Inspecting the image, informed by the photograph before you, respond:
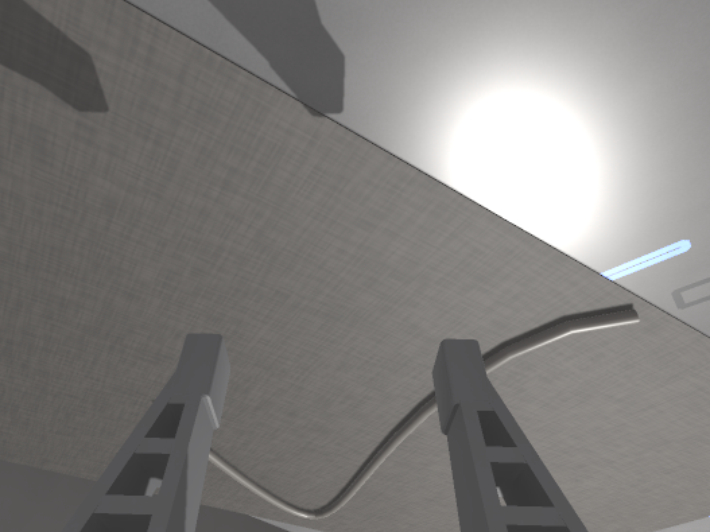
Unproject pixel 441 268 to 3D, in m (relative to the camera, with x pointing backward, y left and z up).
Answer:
(-0.196, -0.035, -0.001)

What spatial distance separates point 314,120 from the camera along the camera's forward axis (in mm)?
149

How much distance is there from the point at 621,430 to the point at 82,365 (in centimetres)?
31.4

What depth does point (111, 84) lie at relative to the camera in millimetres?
138

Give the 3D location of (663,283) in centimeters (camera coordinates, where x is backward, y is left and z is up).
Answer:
(-20.5, -12.8, -0.7)

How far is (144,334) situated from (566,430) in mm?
250

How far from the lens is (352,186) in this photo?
0.547ft

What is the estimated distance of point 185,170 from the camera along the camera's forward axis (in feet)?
0.526

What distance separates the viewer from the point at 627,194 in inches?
6.80

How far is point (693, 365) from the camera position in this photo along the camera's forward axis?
0.810ft

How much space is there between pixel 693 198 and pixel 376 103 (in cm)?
11.9

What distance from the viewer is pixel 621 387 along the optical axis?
0.856 feet

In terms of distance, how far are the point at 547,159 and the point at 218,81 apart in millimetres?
109

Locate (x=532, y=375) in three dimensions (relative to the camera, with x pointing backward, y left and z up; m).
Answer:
(-0.252, -0.092, -0.057)

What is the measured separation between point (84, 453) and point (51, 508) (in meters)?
0.379

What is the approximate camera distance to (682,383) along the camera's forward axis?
258 millimetres

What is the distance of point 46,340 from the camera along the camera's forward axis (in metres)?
0.227
